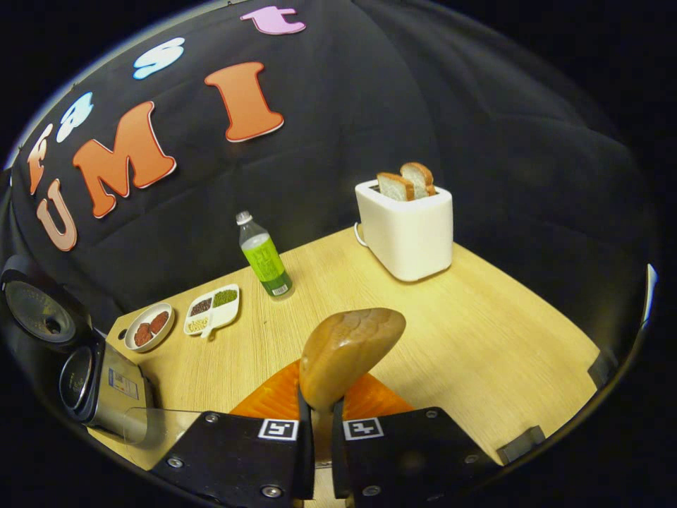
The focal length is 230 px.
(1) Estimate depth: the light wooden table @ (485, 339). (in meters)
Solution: 0.243
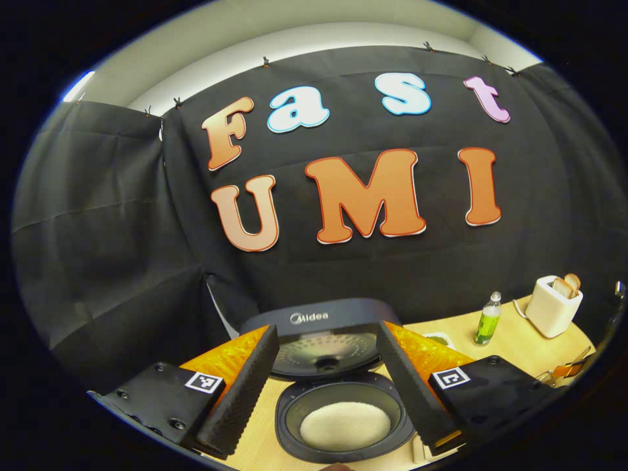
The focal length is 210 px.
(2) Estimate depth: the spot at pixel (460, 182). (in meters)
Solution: 0.559
